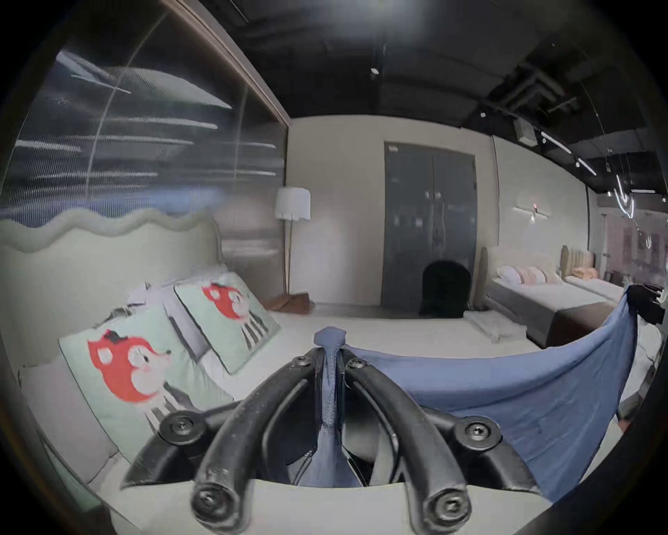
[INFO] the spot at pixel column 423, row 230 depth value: 8.3 feet
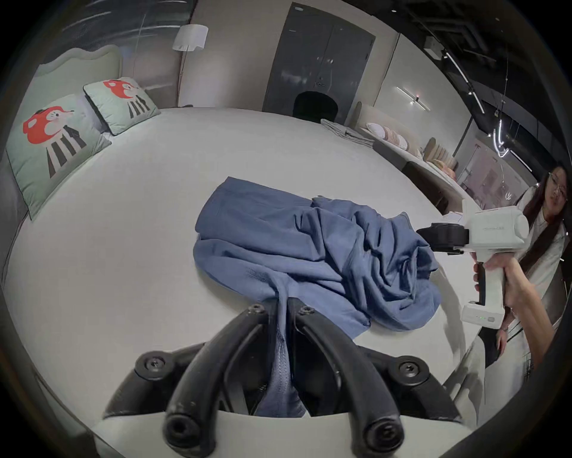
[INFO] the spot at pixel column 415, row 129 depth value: 8.5 feet
